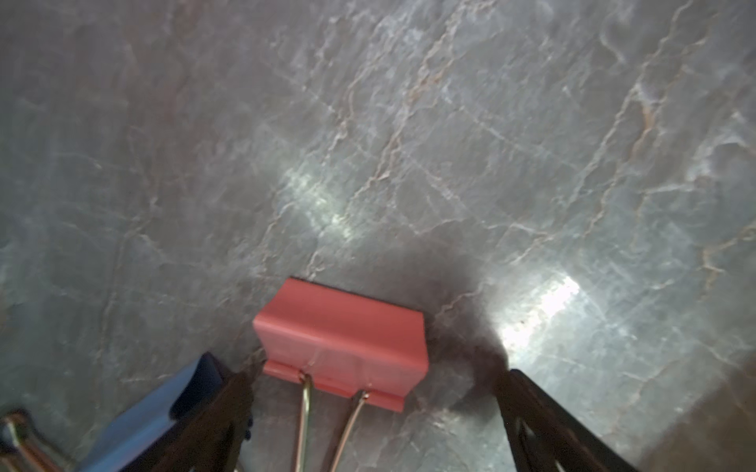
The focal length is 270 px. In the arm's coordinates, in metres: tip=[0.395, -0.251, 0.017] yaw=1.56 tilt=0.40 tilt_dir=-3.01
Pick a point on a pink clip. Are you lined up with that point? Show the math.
Pink clip: at (341, 334)
Where the gripper would land: (375, 383)
Offset right in the image ≈ -0.009 m
Offset up in the image ≈ 0.022 m
Image right, in the arm's axes = (cos(yaw), sin(yaw)) = (cos(1.56), sin(1.56)) = (0.011, 1.000)
Image up, in the arm's axes = (-sin(yaw), cos(yaw)) = (-1.000, 0.011)
Move = offset right * image right + offset up * image up = -0.009 * (0.011, 1.000) + 0.022 * (-1.000, 0.011) = (-0.022, -0.009) m
Goal = tip + move = (0.395, -0.251) + (-0.022, -0.009) = (0.373, -0.260) m
Distance to move = sqrt((-0.022)^2 + (-0.009)^2) = 0.024 m
Lined up (within 0.02 m)? 0.024 >= 0.02, so no
